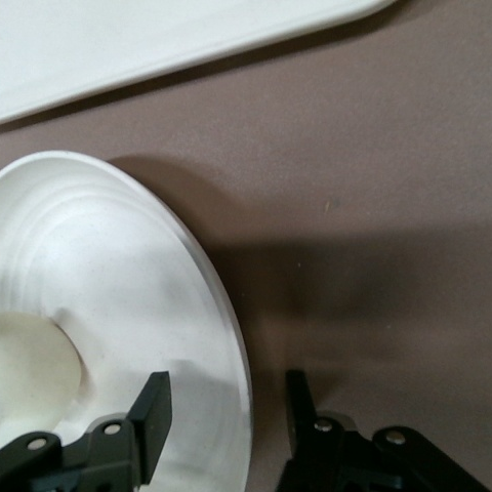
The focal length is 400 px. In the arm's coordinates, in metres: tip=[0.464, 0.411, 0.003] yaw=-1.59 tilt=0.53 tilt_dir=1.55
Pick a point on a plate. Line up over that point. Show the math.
Plate: pixel (68, 243)
Going straight down, the gripper lands at: (227, 392)
Error right in the image ≈ -0.092 m
Error up in the image ≈ 0.058 m
Image right, in the arm's axes = (cos(yaw), sin(yaw)) = (cos(-1.59), sin(-1.59)) = (-0.019, -1.000)
Image up, in the arm's axes = (-sin(yaw), cos(yaw)) = (1.000, -0.019)
Move = error right * image right + error up * image up = -0.092 * (-0.019, -1.000) + 0.058 * (1.000, -0.019) = (0.060, 0.091) m
Goal = tip + move = (0.464, 0.411) + (0.060, 0.091) = (0.524, 0.502) m
Length of the move = sqrt(0.060^2 + 0.091^2) = 0.109 m
Lined up to begin with (within 0.02 m)? 0.109 >= 0.02, so no
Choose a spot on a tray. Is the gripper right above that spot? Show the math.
Tray: pixel (3, 60)
Going straight down, the gripper lands at: (227, 392)
Error right in the image ≈ -0.138 m
Error up in the image ≈ 0.155 m
Image right, in the arm's axes = (cos(yaw), sin(yaw)) = (cos(-1.59), sin(-1.59)) = (-0.019, -1.000)
Image up, in the arm's axes = (-sin(yaw), cos(yaw)) = (1.000, -0.019)
Move = error right * image right + error up * image up = -0.138 * (-0.019, -1.000) + 0.155 * (1.000, -0.019) = (0.158, 0.135) m
Goal = tip + move = (0.464, 0.411) + (0.158, 0.135) = (0.622, 0.546) m
Length of the move = sqrt(0.158^2 + 0.135^2) = 0.208 m
Lined up (within 0.02 m)? 0.208 >= 0.02, so no
